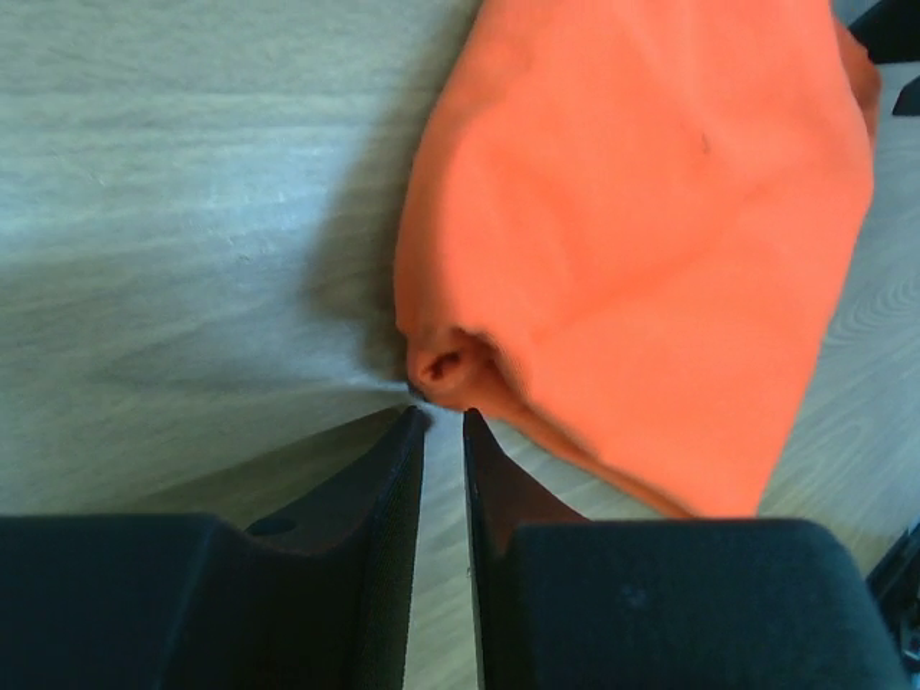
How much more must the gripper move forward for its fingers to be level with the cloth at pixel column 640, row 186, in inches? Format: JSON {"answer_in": 2.2}
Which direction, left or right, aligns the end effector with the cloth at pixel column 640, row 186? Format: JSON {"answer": "right"}
